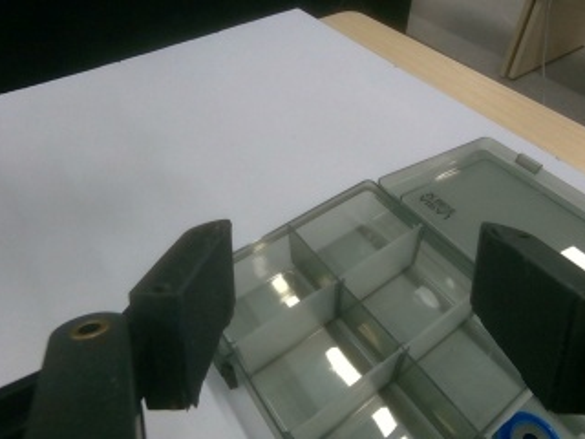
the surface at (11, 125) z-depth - 39.2 cm
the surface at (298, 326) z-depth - 21.6 cm
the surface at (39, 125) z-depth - 39.0 cm
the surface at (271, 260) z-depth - 24.6 cm
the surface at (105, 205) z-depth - 31.6 cm
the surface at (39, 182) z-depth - 33.8 cm
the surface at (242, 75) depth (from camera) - 43.6 cm
